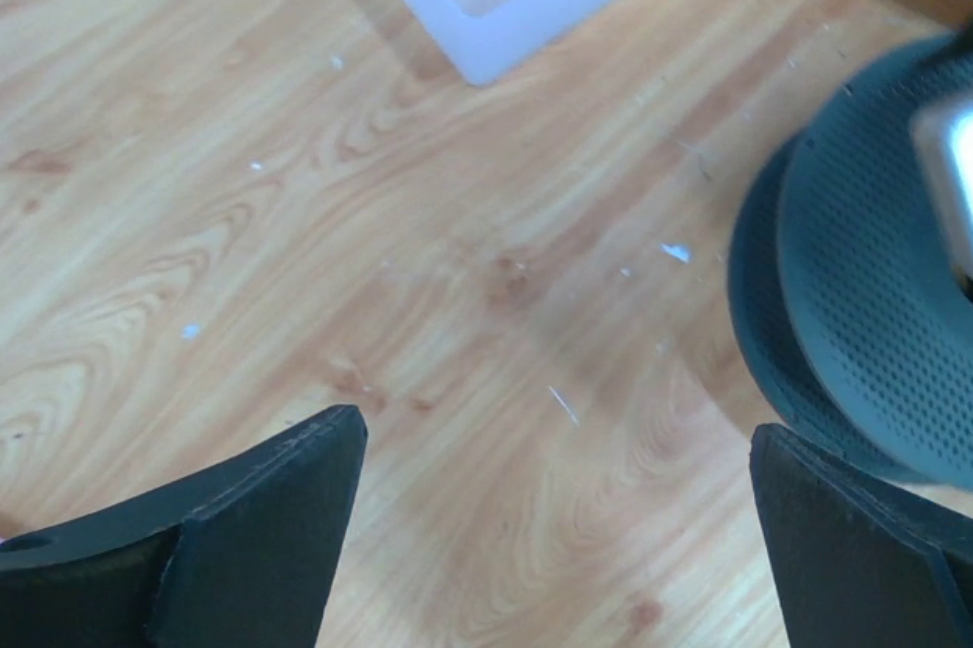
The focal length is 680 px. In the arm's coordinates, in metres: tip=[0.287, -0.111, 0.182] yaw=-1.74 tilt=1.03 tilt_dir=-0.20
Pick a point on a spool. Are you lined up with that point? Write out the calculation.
Spool: pixel (884, 324)
Where the gripper would land if lowered vertically: (539, 442)
Error right in the image ≈ 0.135 m
Error up in the image ≈ 0.049 m
Image right, in the arm's axes = (cos(yaw), sin(yaw)) = (cos(-1.74), sin(-1.74)) = (-0.168, -0.986)
Image up, in the arm's axes = (-sin(yaw), cos(yaw)) = (0.986, -0.168)
Move = error right × image right + error up × image up = 0.135 × (-0.168, -0.986) + 0.049 × (0.986, -0.168) = (0.026, -0.141) m
New position = tip + move = (0.287, -0.111) + (0.026, -0.141) = (0.313, -0.252) m
Length of the move = √(0.026² + (-0.141)²) = 0.143 m
Lined up (within 0.02 m)? 0.143 ≥ 0.02, so no
